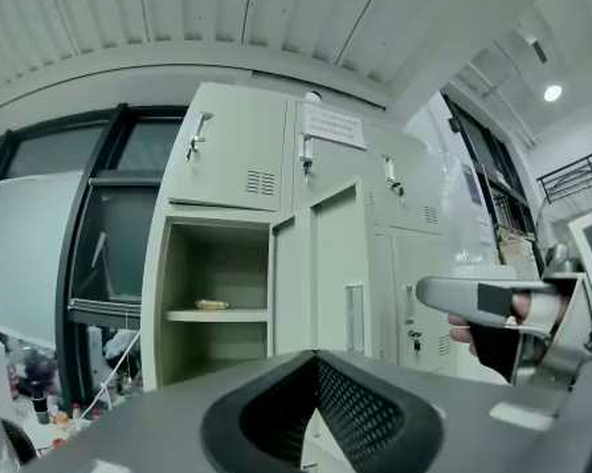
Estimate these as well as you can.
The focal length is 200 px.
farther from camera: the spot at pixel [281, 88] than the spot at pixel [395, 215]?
Yes
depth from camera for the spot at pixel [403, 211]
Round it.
59 cm.
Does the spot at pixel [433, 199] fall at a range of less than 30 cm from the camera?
No
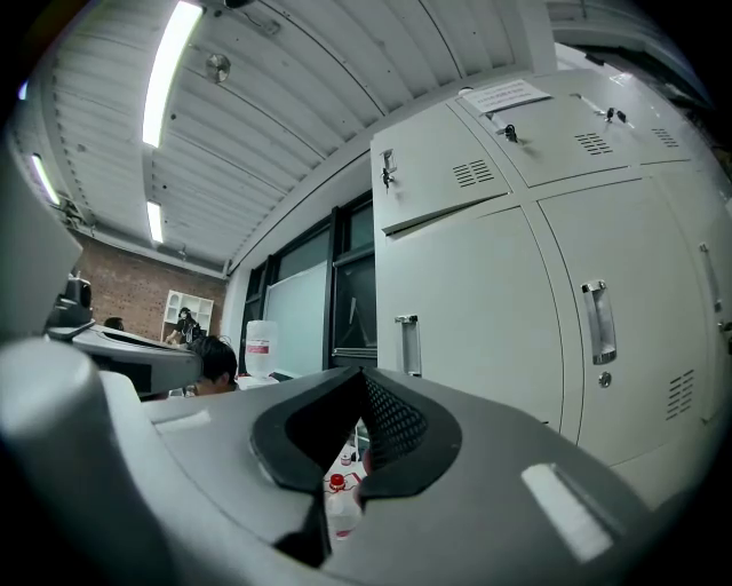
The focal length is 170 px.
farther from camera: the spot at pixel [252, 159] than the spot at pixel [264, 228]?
No
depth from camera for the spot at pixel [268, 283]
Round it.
261 cm.
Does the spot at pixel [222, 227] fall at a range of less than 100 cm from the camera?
No
